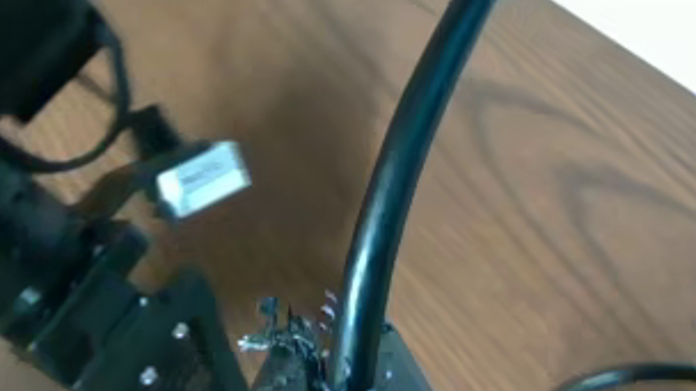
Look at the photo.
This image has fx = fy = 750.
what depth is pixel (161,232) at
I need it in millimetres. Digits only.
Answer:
470
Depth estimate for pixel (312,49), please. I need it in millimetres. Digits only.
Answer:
528
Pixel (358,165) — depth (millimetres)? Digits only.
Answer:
475
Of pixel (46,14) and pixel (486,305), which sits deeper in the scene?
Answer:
pixel (486,305)
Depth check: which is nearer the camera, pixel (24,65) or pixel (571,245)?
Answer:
pixel (24,65)
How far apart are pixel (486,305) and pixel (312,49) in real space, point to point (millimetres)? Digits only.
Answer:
222
